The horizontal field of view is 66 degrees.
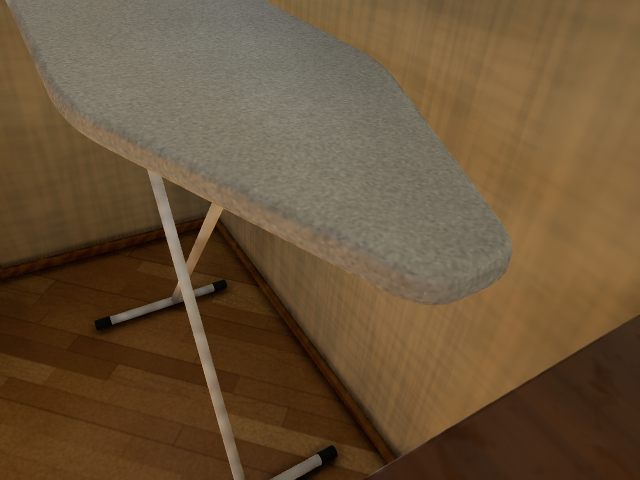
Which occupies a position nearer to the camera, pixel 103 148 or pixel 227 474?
pixel 227 474

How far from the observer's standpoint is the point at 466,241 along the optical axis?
32.5 cm

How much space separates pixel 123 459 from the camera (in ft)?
3.543

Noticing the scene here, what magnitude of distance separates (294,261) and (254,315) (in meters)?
0.254

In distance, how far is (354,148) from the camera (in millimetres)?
419

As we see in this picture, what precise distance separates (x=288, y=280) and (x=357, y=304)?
0.345 metres

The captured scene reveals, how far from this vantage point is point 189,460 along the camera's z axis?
1.090 metres

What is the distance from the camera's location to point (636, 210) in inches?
20.25

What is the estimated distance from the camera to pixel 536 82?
57.3 centimetres

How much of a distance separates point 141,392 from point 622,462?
110.8 cm

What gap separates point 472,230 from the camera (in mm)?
335

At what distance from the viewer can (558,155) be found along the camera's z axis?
1.881 feet

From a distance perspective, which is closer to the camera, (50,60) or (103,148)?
(50,60)

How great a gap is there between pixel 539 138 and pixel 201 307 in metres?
1.111

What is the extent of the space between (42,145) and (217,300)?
0.643 metres

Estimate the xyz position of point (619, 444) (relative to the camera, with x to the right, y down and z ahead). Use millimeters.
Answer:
(219, 149, 360)

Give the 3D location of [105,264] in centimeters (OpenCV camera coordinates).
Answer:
(-68.4, 7.8, 157.3)

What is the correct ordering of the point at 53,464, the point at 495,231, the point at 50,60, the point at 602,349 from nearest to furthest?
the point at 495,231 < the point at 602,349 < the point at 50,60 < the point at 53,464

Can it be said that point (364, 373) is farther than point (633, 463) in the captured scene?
Yes

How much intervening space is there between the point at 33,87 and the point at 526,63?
3.929 feet

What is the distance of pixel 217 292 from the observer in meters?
1.513

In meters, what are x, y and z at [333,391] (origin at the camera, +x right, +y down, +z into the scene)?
(0.035, 0.388, 1.263)

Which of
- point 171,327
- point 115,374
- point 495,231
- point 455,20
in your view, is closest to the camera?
point 495,231
